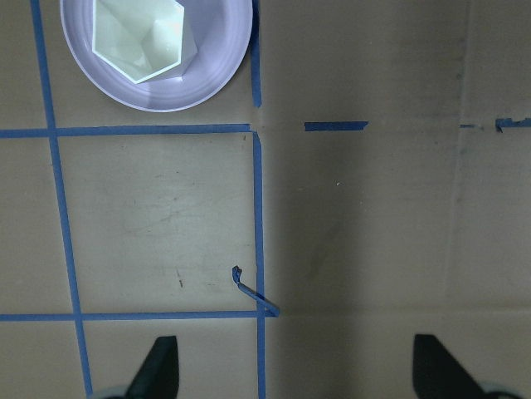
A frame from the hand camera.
Q: How does the arm need to move the fingertips, in the gripper frame, to reach the plate seen at <221, 22>?
A: Left: 0.062 metres / up: 0.222 metres / forward: 0.280 metres.
